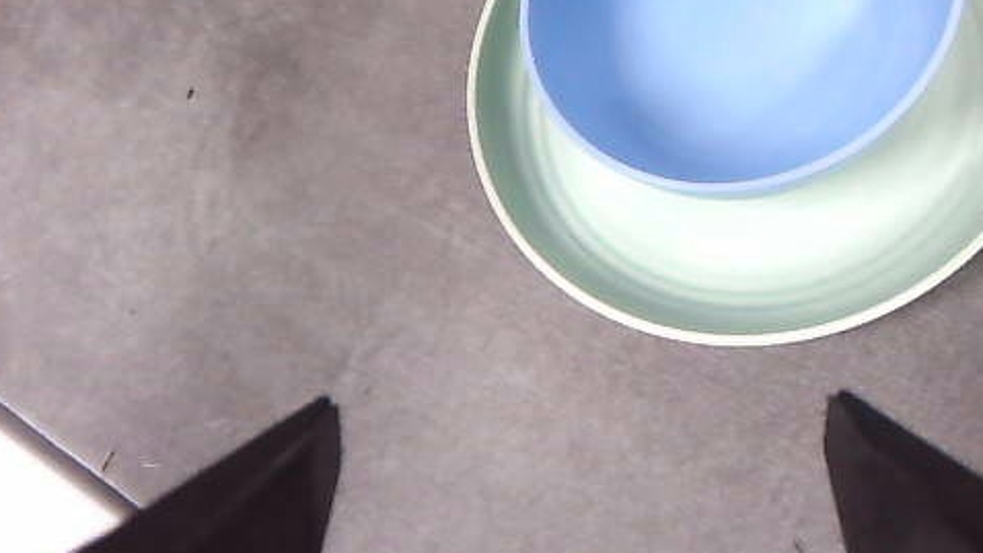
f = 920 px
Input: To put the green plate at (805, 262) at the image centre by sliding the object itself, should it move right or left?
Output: Left
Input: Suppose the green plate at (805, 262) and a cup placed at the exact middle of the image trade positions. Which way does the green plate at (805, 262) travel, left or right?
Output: Left
